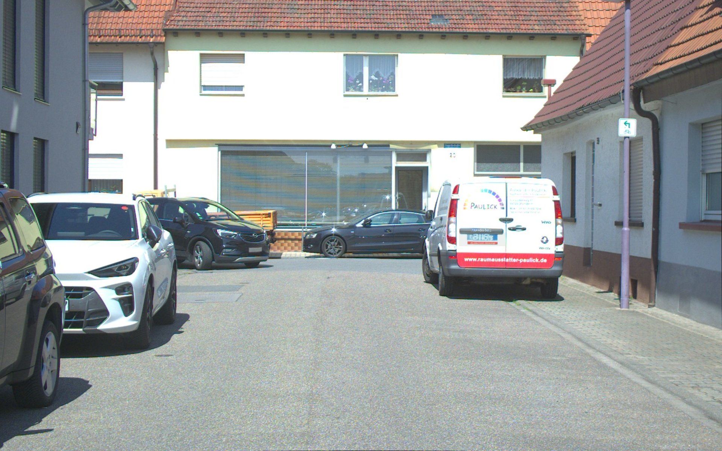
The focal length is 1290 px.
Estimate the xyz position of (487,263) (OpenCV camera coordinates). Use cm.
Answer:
(194, 63, 1945)

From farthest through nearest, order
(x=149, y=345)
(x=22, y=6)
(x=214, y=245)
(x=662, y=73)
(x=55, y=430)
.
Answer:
(x=214, y=245), (x=22, y=6), (x=662, y=73), (x=149, y=345), (x=55, y=430)

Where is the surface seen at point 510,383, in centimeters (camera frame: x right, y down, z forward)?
(128, 136, 1088)

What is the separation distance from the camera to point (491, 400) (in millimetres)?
9952

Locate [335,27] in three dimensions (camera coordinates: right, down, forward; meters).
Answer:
(-0.69, -5.68, 38.09)

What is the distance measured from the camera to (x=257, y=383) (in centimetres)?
1072

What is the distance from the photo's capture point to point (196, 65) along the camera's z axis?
38.1 metres

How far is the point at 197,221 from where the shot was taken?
98.1 feet

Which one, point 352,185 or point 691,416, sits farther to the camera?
point 352,185

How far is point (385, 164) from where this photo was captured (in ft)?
139

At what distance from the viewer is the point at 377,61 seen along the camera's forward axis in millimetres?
38398

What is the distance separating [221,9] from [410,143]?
7095 mm

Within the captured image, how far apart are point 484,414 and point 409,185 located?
29.8 metres

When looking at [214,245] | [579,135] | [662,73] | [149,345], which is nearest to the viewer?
[149,345]

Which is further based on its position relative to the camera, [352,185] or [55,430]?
[352,185]

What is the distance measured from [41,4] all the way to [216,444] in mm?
15213

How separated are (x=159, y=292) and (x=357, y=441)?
5.53 metres

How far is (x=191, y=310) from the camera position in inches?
704

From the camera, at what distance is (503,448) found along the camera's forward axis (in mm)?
7972

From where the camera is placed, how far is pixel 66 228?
14.7 metres

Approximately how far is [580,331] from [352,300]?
447 centimetres

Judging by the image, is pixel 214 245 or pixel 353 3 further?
pixel 353 3

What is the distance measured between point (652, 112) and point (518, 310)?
11.2 ft
